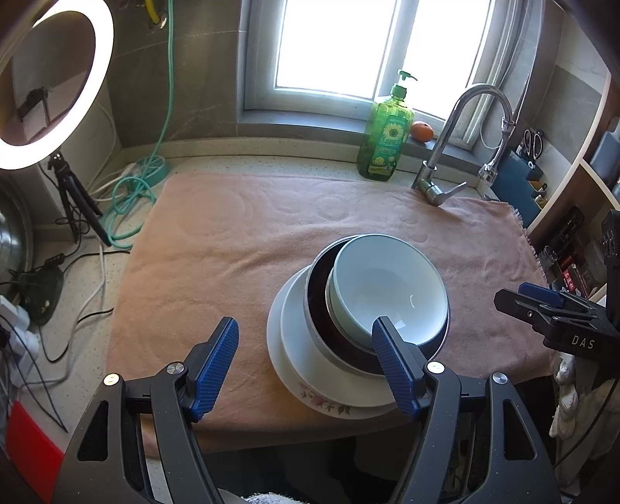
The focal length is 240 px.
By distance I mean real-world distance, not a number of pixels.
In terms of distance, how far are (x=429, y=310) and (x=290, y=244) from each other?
21.9 cm

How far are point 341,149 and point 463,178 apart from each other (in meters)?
0.431

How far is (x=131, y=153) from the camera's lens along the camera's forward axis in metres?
0.485

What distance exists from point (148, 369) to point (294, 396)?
0.177 meters

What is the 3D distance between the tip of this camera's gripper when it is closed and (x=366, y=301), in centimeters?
8.4

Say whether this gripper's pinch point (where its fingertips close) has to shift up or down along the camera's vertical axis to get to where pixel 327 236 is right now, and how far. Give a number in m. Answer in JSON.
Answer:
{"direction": "up", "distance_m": 0.067}

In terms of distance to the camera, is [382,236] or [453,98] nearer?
[382,236]

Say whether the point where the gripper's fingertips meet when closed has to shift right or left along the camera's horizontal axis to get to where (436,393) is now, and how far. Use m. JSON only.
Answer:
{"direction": "right", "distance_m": 0.043}

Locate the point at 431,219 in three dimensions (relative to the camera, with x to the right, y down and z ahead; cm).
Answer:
(25.9, -7.8, 43.8)

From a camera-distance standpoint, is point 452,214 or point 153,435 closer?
point 153,435

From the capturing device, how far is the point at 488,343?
0.289 meters

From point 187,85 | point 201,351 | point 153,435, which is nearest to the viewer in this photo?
point 201,351

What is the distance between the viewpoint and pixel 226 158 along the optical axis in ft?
1.769

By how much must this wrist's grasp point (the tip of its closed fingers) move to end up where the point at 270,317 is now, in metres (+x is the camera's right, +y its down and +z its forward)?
(-0.038, 0.031, 0.125)

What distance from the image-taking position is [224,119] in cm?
48.2

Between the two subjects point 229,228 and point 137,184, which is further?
point 137,184

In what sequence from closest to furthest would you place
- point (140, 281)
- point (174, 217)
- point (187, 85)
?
point (140, 281), point (174, 217), point (187, 85)

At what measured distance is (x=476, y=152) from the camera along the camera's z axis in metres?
0.628

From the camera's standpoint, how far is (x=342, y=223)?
0.389m

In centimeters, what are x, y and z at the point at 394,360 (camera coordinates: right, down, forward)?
(3.6, 4.1, 8.5)

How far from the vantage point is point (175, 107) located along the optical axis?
16.93 inches

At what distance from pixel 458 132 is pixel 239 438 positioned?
101.8 cm

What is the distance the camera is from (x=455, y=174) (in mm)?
617

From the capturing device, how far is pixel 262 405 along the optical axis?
22.0cm

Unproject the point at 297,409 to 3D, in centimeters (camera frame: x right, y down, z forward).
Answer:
(-0.9, 16.5, 22.2)

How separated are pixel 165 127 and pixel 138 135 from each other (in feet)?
0.563

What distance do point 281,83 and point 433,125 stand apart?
51.5 cm
